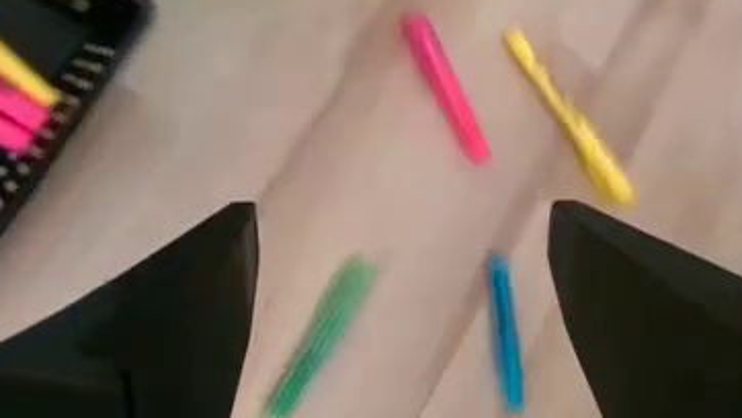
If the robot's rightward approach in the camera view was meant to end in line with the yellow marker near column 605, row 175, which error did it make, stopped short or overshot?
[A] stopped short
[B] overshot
A
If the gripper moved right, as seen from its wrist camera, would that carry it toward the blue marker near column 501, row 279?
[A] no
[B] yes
B
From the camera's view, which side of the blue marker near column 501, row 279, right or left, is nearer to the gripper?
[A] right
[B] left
B
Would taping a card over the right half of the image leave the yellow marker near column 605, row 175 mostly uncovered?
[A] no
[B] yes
A
